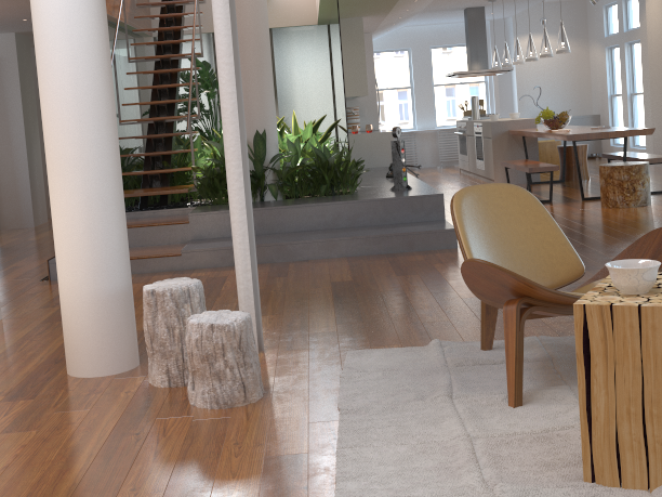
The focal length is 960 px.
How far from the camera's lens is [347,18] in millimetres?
11866

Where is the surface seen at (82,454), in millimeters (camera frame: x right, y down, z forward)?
(-845, 697, 3322)

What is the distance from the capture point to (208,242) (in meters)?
7.64

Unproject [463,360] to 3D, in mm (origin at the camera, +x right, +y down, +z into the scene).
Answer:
(551, 461, 4022)

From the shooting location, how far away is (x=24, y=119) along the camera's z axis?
1152 cm

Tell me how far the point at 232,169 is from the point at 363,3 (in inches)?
256

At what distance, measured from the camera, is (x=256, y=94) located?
27.3 ft

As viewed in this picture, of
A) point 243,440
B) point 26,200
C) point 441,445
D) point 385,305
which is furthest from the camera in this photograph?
point 26,200

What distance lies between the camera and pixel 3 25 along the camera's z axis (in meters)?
10.6

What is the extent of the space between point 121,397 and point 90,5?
5.55 ft

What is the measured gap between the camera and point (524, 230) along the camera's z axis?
4.05 metres

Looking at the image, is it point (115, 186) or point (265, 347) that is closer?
point (115, 186)

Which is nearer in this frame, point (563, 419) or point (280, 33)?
point (563, 419)

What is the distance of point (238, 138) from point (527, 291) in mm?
1599

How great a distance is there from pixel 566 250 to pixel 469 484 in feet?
5.06

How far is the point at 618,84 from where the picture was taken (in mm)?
15495

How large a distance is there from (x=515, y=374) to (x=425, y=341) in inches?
42.5

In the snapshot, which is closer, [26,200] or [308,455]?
[308,455]

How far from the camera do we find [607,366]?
2623 mm

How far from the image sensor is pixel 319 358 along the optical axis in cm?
434

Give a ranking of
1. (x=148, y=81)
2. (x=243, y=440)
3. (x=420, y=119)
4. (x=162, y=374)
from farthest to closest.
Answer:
(x=420, y=119)
(x=148, y=81)
(x=162, y=374)
(x=243, y=440)

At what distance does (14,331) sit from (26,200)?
256 inches

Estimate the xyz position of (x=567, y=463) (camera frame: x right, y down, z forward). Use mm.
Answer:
(699, 634, 2882)
